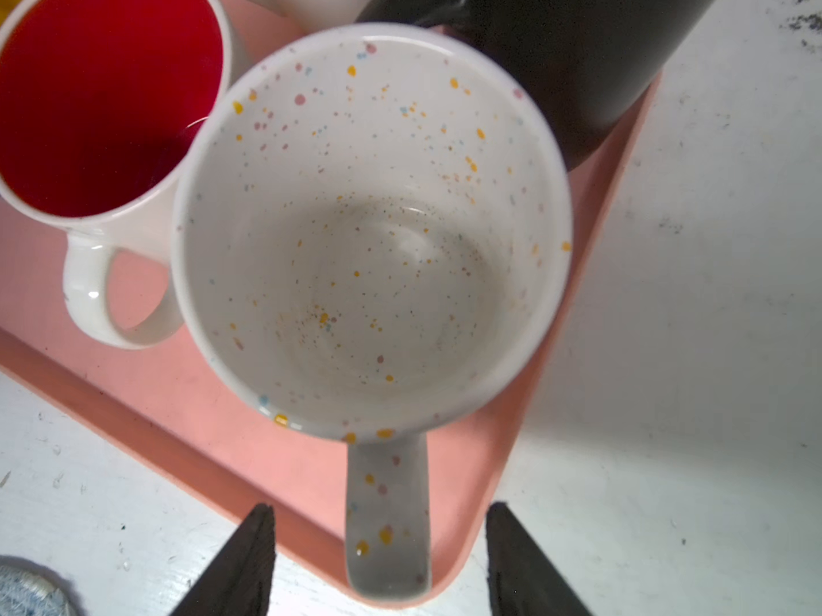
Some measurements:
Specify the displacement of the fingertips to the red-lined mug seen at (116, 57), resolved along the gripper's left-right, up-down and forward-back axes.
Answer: Left by 0.095 meters, up by 0.099 meters, forward by 0.104 meters.
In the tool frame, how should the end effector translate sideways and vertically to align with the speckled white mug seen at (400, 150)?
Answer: Right by 0.008 meters, up by 0.072 meters.
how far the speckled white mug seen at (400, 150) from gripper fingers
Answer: 0.099 meters.
